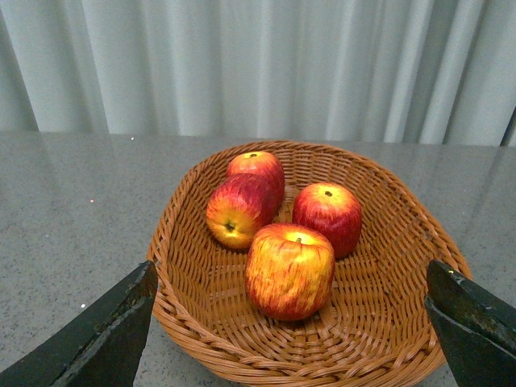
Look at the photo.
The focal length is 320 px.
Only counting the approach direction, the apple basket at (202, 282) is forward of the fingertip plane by 13 cm.
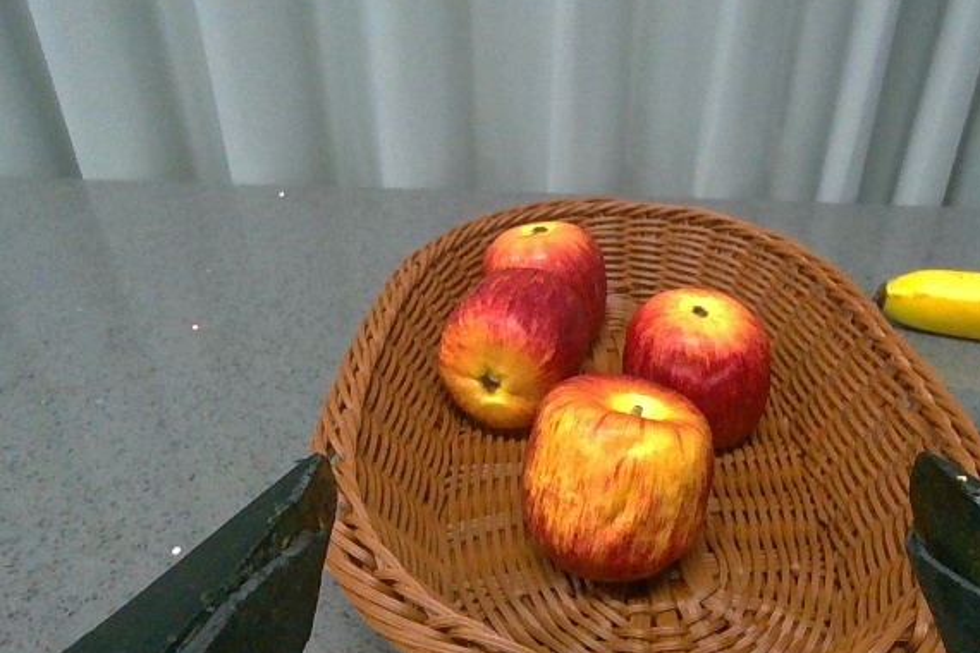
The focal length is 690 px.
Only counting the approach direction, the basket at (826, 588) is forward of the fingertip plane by 9 cm.
